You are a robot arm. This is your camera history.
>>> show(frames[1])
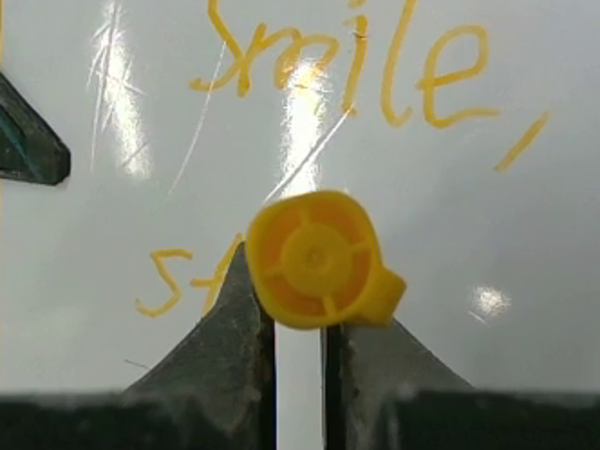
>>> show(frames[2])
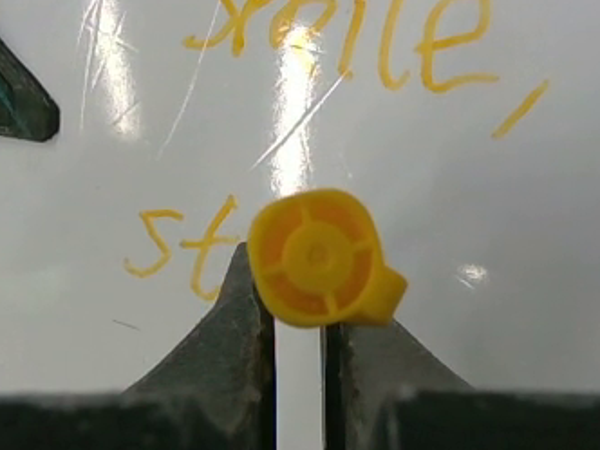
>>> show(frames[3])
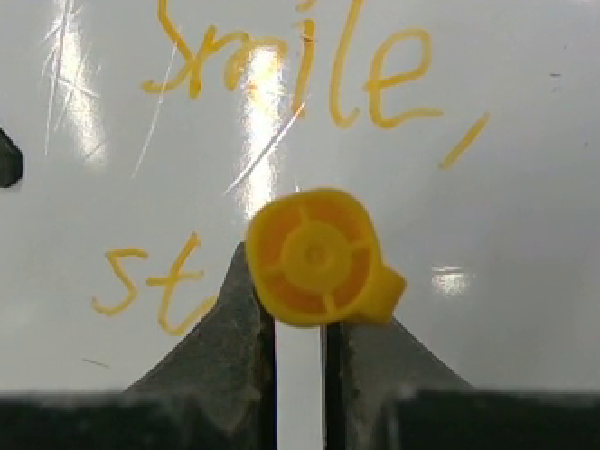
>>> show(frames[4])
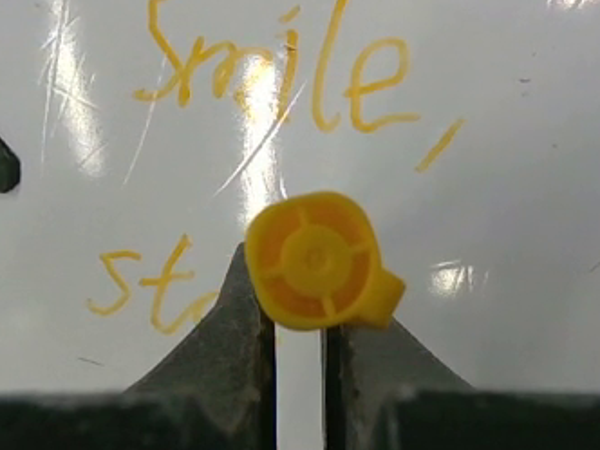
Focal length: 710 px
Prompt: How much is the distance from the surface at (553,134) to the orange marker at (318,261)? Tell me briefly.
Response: Close to 5.1 inches.

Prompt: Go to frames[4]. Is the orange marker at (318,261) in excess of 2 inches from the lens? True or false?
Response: true

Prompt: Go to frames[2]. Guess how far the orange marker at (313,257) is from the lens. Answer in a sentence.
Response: Its depth is about 3.7 inches.

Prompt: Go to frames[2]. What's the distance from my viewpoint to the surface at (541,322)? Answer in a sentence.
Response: That's 7.8 inches.

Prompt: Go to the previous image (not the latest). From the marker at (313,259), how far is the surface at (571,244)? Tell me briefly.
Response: Approximately 4.9 inches.

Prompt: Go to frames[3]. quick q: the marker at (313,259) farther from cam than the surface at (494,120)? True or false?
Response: false

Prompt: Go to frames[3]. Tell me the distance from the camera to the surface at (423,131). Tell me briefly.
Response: Estimated at 7.9 inches.

